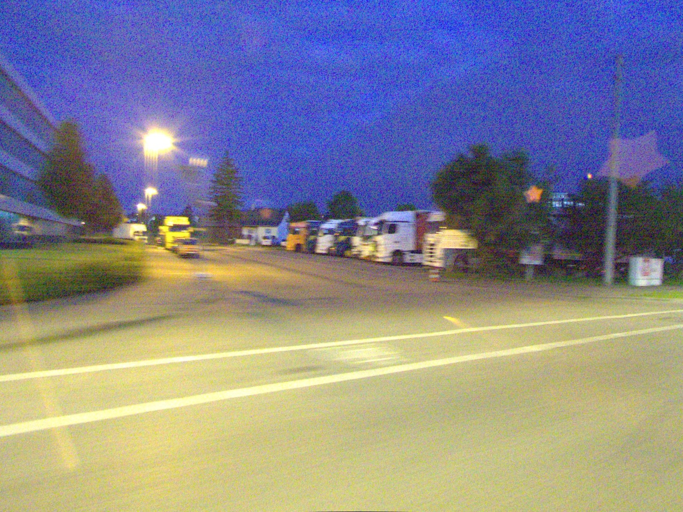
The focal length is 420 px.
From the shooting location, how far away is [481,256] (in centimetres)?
2630

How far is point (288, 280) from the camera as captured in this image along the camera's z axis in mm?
17846

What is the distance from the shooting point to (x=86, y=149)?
28.2m

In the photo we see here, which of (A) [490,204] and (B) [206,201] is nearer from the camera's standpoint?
(B) [206,201]

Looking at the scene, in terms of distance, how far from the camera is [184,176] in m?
14.7

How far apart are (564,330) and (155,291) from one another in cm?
1044

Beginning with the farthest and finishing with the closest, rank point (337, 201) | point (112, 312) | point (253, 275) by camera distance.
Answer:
point (337, 201), point (253, 275), point (112, 312)

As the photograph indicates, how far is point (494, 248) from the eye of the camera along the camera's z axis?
21.4 meters

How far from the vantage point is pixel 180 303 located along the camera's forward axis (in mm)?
10464

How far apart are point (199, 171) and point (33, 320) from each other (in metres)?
7.91

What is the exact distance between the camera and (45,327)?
286 inches

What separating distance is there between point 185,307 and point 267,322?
2583mm

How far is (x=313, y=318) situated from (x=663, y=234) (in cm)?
2366

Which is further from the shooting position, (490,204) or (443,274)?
(443,274)

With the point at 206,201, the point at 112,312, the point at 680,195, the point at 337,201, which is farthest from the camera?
the point at 337,201

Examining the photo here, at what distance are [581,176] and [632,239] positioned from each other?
480 centimetres

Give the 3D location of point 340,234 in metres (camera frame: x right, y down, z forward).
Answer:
(-0.03, -2.08, 41.96)

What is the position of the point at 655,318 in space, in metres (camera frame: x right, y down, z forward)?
(7.93, 1.51, 10.20)

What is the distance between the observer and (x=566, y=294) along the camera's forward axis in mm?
16226

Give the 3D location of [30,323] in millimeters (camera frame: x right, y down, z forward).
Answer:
(-5397, 1133, 7596)

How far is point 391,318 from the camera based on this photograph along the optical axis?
31.7 feet

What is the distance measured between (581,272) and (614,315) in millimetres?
17317

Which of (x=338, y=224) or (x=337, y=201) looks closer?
(x=338, y=224)
